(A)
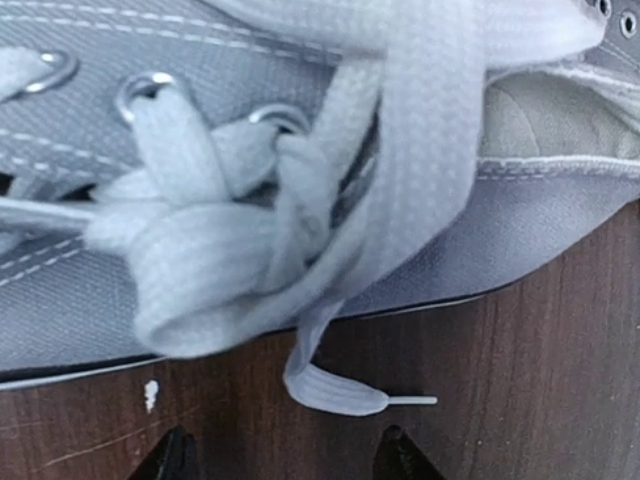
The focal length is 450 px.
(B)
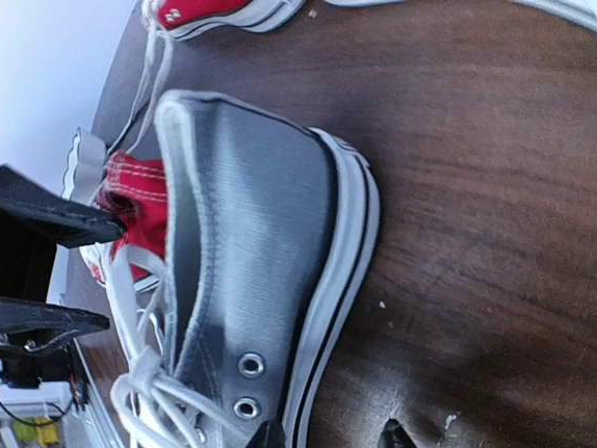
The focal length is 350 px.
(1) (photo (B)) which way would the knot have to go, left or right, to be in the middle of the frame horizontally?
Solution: right
